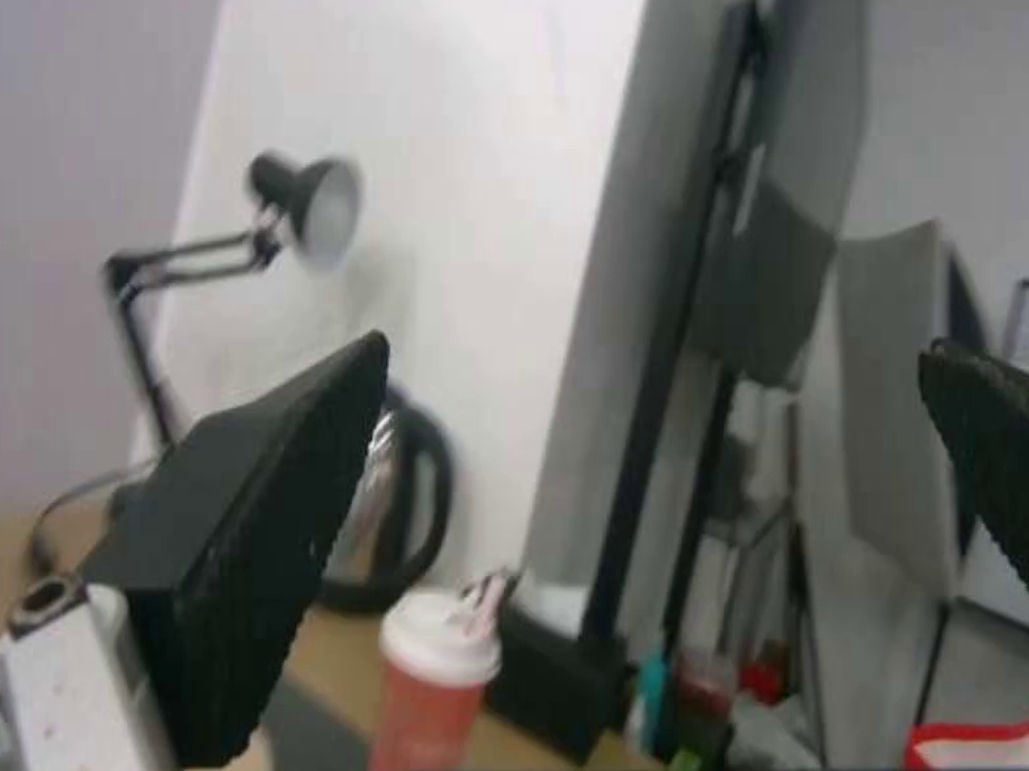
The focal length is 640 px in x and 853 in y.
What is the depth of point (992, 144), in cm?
257.8
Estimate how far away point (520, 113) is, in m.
0.941
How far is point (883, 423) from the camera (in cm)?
171.8
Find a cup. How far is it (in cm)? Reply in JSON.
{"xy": [439, 648], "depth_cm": 45.2}
